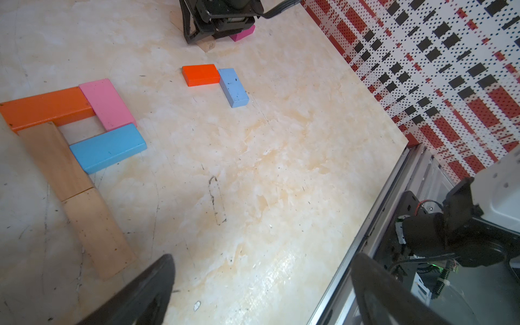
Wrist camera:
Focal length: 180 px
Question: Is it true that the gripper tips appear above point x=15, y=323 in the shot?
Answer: yes

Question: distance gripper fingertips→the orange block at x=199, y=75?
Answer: roughly 262mm

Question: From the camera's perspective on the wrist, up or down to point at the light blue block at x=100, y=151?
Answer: up

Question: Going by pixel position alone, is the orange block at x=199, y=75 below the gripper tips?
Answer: no

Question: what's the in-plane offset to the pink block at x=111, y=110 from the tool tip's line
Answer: left 168mm, then up 44mm

